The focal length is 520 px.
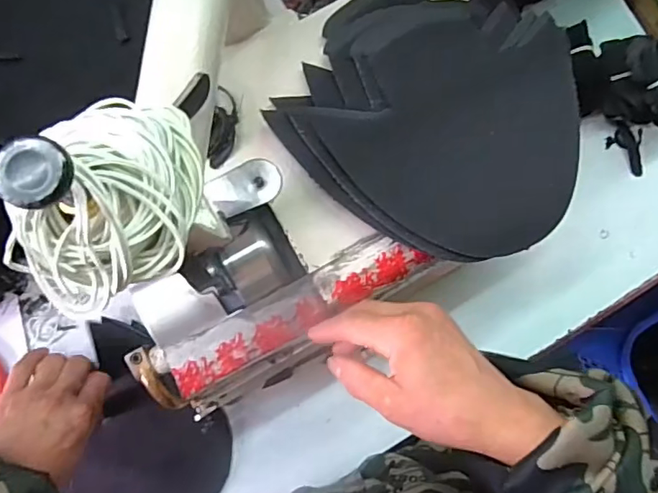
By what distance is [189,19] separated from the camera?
282 millimetres

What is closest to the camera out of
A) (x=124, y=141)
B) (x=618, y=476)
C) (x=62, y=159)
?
(x=62, y=159)

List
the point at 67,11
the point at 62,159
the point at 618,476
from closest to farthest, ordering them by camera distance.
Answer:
the point at 62,159 < the point at 618,476 < the point at 67,11

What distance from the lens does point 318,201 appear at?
38.9cm

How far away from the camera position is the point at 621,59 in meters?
0.500

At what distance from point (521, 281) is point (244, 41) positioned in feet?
1.158

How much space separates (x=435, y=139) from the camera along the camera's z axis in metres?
0.380

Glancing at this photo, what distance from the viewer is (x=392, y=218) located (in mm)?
373

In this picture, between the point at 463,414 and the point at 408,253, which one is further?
the point at 408,253

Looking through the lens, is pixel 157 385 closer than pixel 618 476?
No

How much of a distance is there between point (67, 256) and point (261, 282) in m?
0.204

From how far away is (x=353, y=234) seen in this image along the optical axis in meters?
0.387

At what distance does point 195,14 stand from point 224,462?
402 mm

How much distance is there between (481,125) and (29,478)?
40.7 centimetres

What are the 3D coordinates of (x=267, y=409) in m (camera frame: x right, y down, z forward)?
(-0.059, 0.158, 0.519)

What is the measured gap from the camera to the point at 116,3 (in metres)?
0.368

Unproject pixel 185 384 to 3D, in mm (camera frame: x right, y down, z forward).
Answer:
(-101, 97, 381)

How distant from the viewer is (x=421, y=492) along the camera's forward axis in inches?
13.61

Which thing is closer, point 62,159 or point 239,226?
point 62,159

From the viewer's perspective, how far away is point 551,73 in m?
0.378

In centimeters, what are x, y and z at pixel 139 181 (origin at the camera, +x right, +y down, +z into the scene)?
(-6.7, -2.4, 19.0)

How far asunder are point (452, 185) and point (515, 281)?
0.202 m

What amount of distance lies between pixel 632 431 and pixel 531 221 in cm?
15.3
